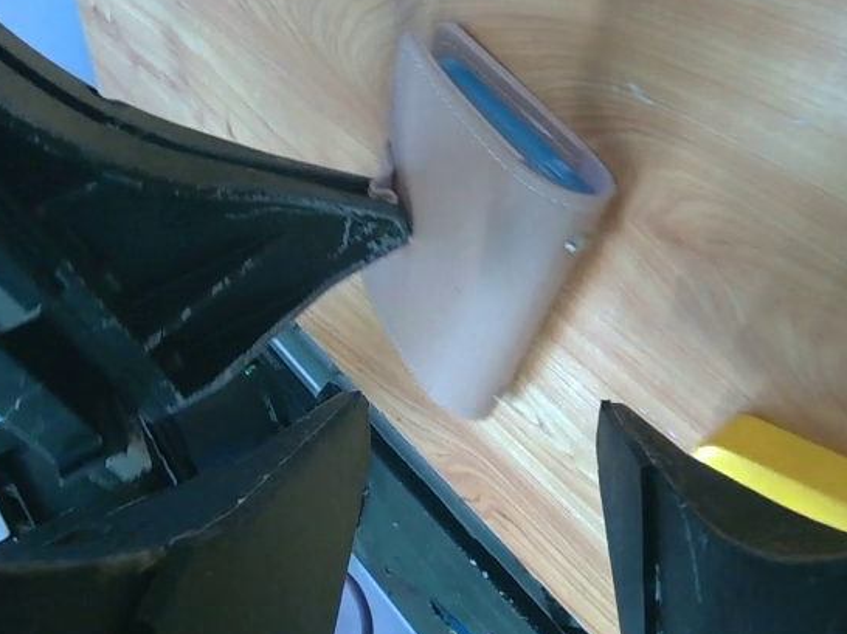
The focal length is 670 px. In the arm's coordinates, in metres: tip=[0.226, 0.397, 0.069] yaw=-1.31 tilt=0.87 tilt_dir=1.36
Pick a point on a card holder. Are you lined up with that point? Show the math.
Card holder: at (501, 182)
Spot straight below the gripper: (629, 326)
Offset right in the picture ≈ -0.034 m
Offset up in the picture ≈ 0.037 m
Picture right, in the arm's axes = (cos(yaw), sin(yaw)) = (cos(-1.31), sin(-1.31)) = (0.258, -0.966)
Picture up, in the arm's axes = (-sin(yaw), cos(yaw)) = (0.966, 0.258)
Move = offset right * picture right + offset up * picture up = -0.034 * (0.258, -0.966) + 0.037 * (0.966, 0.258) = (0.027, 0.042) m
New position = tip + move = (0.226, 0.397) + (0.027, 0.042) = (0.253, 0.439) m
Length of the move = sqrt(0.027^2 + 0.042^2) = 0.050 m
Lined up (within 0.02 m)? 0.050 >= 0.02, so no
